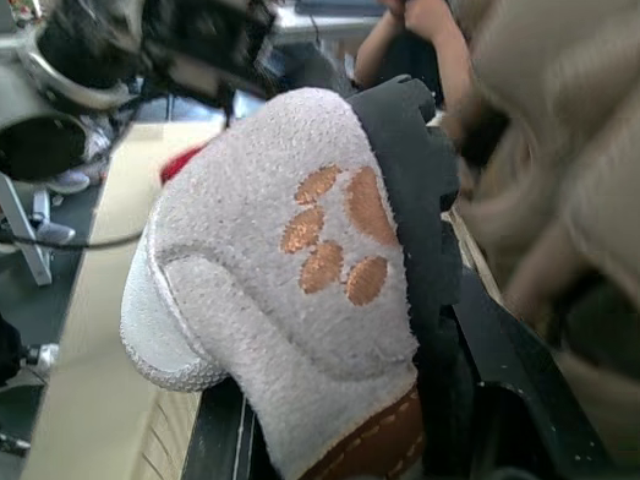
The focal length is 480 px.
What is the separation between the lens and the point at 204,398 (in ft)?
0.210

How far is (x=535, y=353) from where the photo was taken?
0.212ft

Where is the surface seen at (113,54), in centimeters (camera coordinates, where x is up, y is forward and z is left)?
(11.8, 30.7, 13.1)

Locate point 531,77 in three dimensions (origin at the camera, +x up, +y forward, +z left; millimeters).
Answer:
(37, 110, -49)

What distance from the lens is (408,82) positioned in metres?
0.071

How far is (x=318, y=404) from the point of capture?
0.186ft

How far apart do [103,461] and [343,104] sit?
321mm

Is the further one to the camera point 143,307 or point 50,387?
point 50,387

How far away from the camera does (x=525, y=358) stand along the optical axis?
64 millimetres

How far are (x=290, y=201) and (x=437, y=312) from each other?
0.077 feet

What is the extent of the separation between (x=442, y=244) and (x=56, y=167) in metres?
0.359

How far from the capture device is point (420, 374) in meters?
0.062

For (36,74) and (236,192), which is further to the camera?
(36,74)

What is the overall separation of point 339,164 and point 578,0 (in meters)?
0.081

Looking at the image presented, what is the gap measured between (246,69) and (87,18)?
5.58 inches

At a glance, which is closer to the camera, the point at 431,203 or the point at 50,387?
the point at 431,203

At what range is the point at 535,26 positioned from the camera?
0.108 metres

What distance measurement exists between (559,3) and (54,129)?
326 mm

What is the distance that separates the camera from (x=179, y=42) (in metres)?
0.198

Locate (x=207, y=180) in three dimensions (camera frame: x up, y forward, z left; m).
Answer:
(0.008, 0.062, 0.015)

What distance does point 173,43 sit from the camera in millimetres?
198
